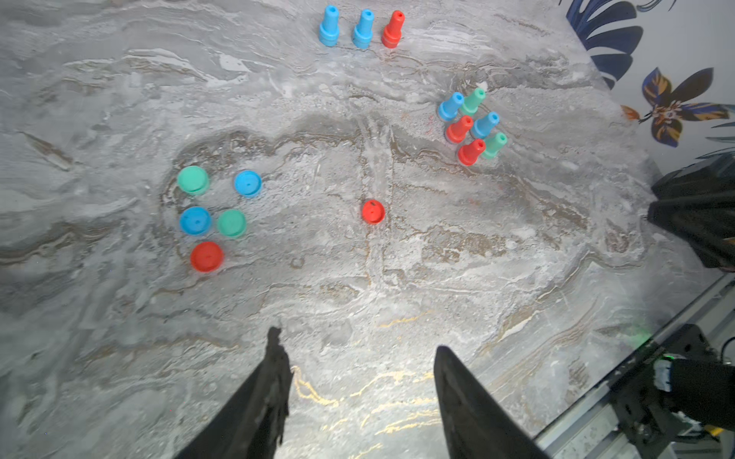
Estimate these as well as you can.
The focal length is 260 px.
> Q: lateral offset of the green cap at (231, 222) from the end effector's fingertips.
left 127 millimeters
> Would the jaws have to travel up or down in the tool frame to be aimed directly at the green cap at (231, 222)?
down
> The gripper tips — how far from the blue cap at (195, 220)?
221 millimeters
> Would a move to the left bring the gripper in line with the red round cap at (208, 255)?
yep
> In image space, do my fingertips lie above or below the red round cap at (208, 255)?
below
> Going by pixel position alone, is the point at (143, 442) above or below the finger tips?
below
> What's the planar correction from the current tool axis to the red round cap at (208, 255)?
left 141 millimeters, down 49 millimeters
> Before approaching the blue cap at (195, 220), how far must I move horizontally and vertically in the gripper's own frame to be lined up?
left 157 millimeters, down 26 millimeters
